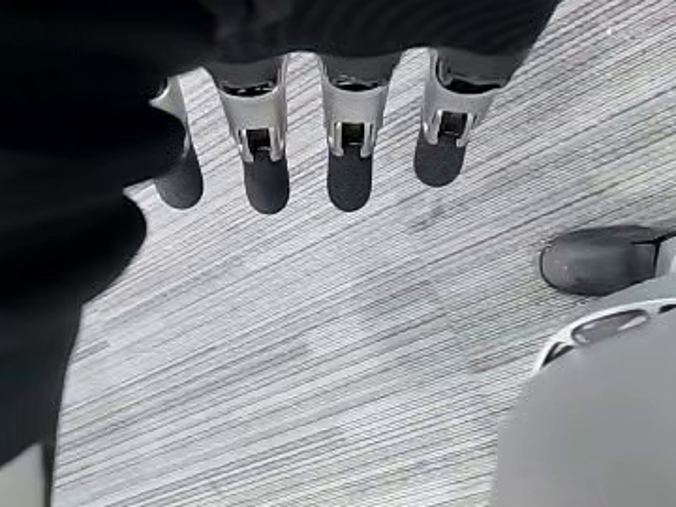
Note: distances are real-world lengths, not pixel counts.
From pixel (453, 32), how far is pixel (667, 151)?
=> 55.4 centimetres
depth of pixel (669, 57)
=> 54.7 centimetres
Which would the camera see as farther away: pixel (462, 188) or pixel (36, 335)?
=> Pixel (462, 188)
